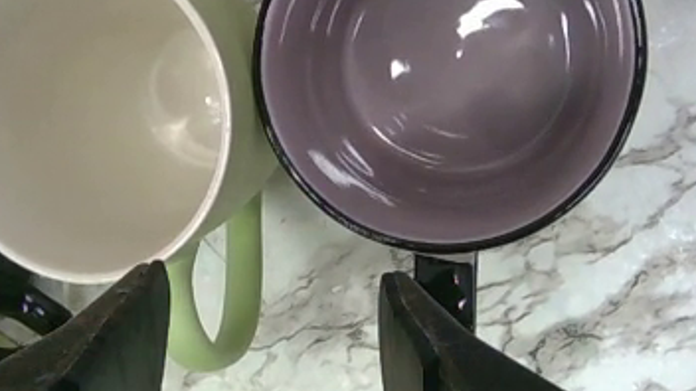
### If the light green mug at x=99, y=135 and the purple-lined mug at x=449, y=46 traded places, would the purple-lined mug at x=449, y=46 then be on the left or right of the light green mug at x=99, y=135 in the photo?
left

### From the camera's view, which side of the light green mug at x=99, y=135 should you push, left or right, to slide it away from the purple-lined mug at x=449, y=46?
right

